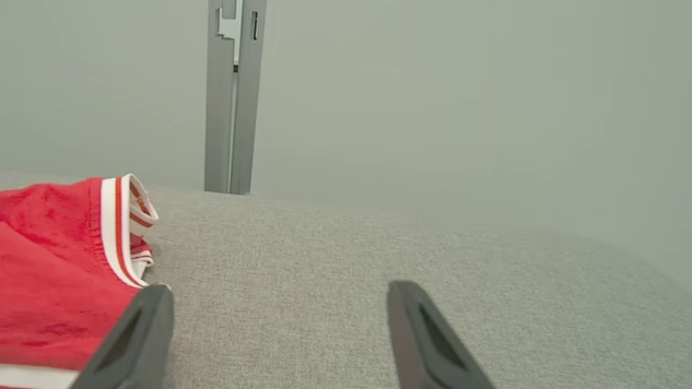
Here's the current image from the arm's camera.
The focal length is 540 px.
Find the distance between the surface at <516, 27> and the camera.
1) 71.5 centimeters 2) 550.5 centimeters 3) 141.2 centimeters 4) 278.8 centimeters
1)
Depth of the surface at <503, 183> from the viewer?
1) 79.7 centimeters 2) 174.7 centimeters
1)
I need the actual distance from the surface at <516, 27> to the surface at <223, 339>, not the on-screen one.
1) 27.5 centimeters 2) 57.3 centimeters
2)
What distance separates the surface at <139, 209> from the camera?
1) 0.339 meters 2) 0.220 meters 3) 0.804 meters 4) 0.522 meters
1)
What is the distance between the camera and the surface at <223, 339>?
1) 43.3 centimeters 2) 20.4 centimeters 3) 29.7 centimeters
3)
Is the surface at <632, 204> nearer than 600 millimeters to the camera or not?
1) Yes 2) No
2)
